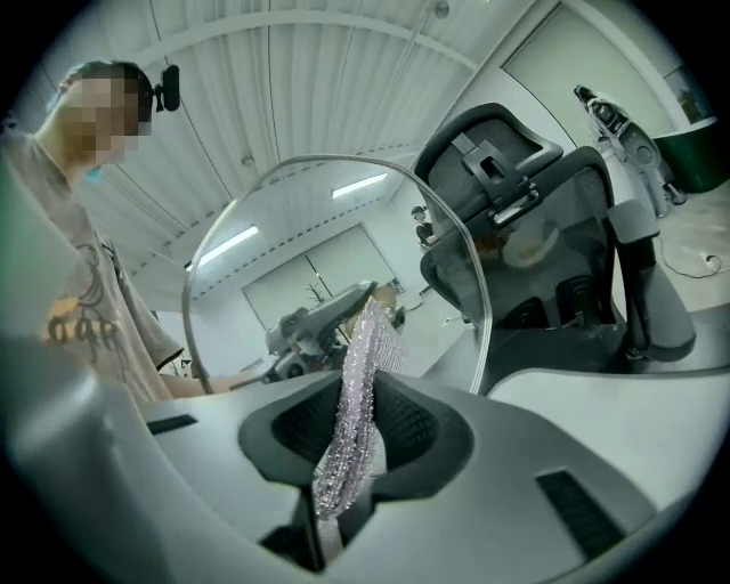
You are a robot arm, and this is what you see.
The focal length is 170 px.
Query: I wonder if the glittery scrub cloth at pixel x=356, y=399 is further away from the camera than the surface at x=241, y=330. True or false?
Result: false
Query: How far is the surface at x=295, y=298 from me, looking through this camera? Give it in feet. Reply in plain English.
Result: It's 13.0ft away.
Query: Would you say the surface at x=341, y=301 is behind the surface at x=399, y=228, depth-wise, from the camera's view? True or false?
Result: false
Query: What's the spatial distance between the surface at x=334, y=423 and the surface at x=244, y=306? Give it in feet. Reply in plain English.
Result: roughly 14.0ft
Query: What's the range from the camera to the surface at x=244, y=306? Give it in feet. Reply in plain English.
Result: That's 11.2ft.
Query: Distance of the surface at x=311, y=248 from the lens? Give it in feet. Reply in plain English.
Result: About 13.5ft.
